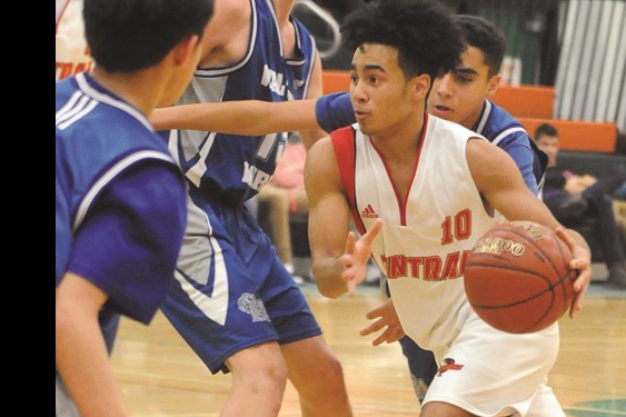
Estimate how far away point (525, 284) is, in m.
7.019
